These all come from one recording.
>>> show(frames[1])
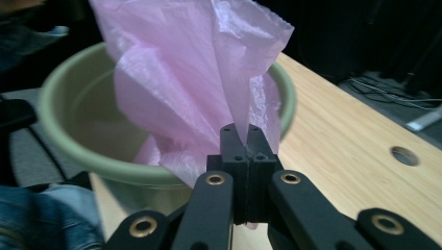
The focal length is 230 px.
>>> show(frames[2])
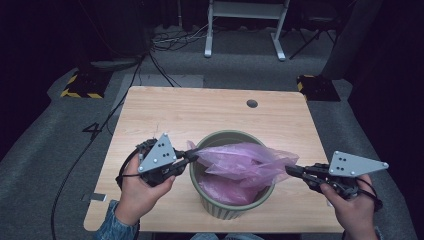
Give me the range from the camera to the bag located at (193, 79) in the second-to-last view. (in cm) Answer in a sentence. Along the camera's viewing axis, the bag located at (193, 79) in the second-to-last view is 14.7 centimetres out.
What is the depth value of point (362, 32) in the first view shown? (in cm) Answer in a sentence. From the lens, point (362, 32) in the first view shown is about 150.5 centimetres away.
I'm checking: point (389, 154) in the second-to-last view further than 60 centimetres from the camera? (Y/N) N
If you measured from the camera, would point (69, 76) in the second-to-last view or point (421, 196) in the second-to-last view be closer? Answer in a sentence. Of point (69, 76) in the second-to-last view and point (421, 196) in the second-to-last view, the camera is closer to point (69, 76) in the second-to-last view.
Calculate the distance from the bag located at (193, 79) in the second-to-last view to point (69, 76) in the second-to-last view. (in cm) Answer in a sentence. The vector from the bag located at (193, 79) in the second-to-last view to point (69, 76) in the second-to-last view has a length of 13.5 centimetres.
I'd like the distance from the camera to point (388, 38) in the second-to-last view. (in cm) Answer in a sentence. Point (388, 38) in the second-to-last view has a depth from the camera of 177.8 centimetres.
